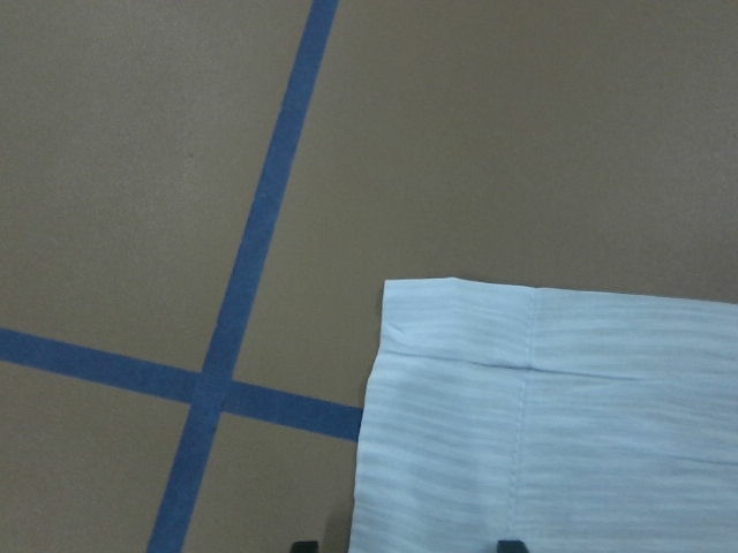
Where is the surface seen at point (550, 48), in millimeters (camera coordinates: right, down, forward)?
(69, -88, 204)

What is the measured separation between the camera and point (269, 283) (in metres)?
0.179

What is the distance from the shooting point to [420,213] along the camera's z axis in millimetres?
185

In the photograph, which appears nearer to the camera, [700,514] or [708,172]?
[700,514]

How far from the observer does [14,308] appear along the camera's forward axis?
178mm

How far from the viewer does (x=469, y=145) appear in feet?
0.633

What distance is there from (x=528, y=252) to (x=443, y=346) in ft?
0.144

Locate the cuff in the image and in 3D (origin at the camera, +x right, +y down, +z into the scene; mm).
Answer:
[554,438], at (56, 48, 162)

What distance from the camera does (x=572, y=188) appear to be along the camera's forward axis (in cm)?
18.7

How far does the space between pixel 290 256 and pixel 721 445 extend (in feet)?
0.479

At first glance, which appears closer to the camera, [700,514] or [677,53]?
[700,514]

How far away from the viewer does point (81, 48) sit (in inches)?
8.18

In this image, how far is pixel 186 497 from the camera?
0.160 m

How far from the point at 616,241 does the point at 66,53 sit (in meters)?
0.216

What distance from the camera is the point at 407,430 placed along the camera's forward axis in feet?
0.537

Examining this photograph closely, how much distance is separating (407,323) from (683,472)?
93 mm

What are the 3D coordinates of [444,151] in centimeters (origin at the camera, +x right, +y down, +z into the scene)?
(2.7, -4.6, 19.2)

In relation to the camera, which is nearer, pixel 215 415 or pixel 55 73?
pixel 215 415
